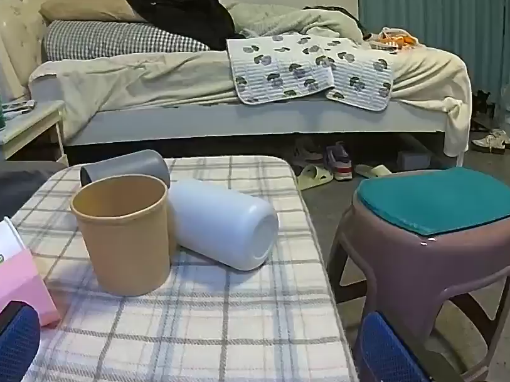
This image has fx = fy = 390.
Suppose you stand behind the camera facing the same way. Which shoulder, right or left, is the brown cup at [120, 238] closer to? left
If a tool sweeps the brown cup at [120, 238] rightward in the camera image, does the brown cup at [120, 238] get closer to the white paper cup at [2, 242]? no
Would the test x > width / 2 evaluate to true for the white paper cup at [2, 242]? no
